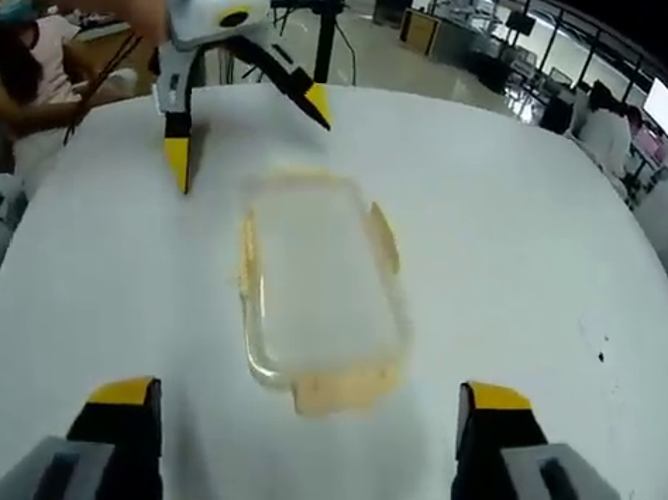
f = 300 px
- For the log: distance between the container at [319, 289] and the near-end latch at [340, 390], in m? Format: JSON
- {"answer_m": 0.07}
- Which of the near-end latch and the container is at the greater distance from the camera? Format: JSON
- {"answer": "container"}
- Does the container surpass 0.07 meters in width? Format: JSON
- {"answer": true}
